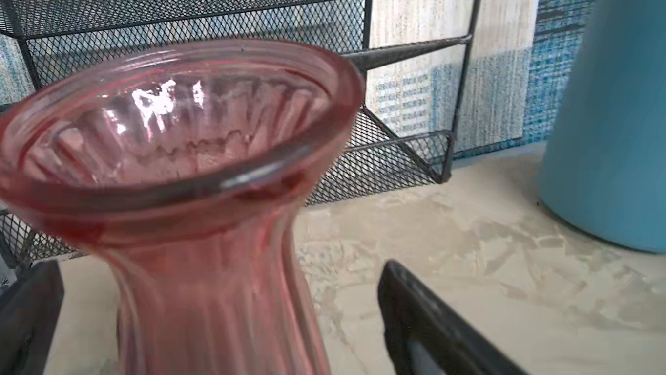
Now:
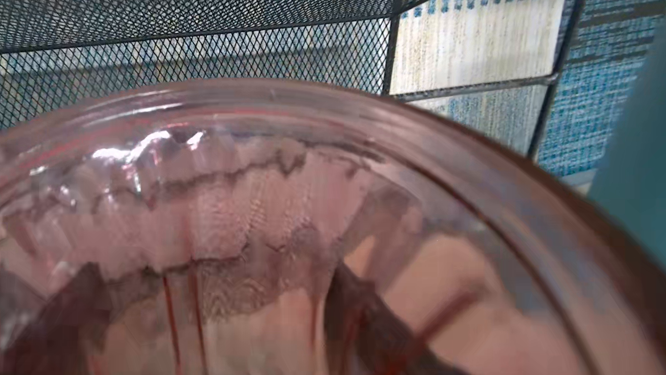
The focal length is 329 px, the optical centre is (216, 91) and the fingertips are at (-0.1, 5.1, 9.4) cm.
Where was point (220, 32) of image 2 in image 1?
[219, 14]
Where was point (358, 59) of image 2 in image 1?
[343, 34]
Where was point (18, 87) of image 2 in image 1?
[61, 63]
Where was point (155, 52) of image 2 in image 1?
[166, 32]
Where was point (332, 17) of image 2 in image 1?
out of view
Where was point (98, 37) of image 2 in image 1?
[121, 21]
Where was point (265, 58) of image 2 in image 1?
[260, 35]
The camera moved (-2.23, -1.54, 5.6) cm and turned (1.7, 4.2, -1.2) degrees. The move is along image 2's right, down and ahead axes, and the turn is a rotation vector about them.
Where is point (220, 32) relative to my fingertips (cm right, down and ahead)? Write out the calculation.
Match in image 1: (219, 14)
Lens distortion: small
With the camera's turn undone = (219, 14) rotated by (-1.7, -4.2, 1.2) degrees = (196, 24)
Shift in x = 196 - 220 = -24 px
Pixels from centre = 196 - 216 = -20 px
Depth = (focal length * move right - pixels from centre * move ahead) / shift = (329 * (-2.23) - (-20) * 5.6) / (-24) = (-733.67 - (-112)) / (-24) = -621.67 / (-24) = 25.9 cm
Right of the camera ~ 0.3 cm
Down from the camera ~ -4.3 cm
Offset = (right, down, depth) - fingertips = (0.3, -4.3, 25.9) - (-0.1, 5.1, 9.4) = (0.4, -9.4, 16.5) cm
Is that point where the fingertips would close? no
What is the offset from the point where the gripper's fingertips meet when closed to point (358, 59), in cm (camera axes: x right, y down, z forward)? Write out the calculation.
Match in image 1: (343, 34)
Lens distortion: small
With the camera's turn undone = (343, 34) rotated by (-1.7, -4.2, 1.2) degrees = (317, 48)
Shift in x = 317 - 358 = -41 px
Pixels from centre = 317 - 216 = 101 px
Depth = (focal length * move right - pixels from centre * move ahead) / shift = (329 * (-2.23) - 101 * 5.6) / (-41) = (-733.67 - 565.6) / (-41) = -1299.27 / (-41) = 31.7 cm
Right of the camera ~ 13.7 cm
Down from the camera ~ -2.9 cm
Offset = (right, down, depth) - fingertips = (13.7, -2.9, 31.7) - (-0.1, 5.1, 9.4) = (13.8, -8.0, 22.3) cm
Is that point where the fingertips would close? no
